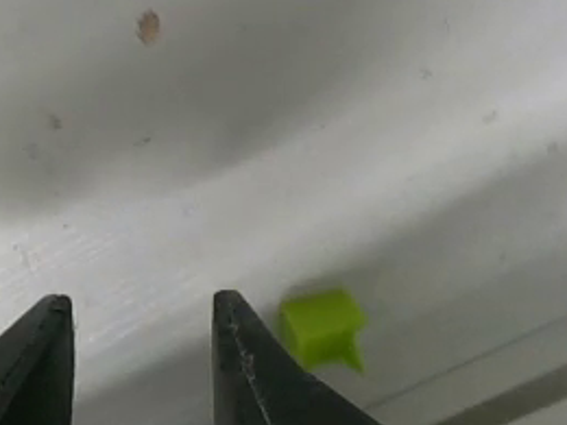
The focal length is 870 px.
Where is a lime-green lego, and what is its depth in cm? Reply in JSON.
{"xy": [321, 323], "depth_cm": 19.2}
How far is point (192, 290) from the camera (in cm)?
18.7
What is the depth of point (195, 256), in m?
0.182
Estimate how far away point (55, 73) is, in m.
0.153
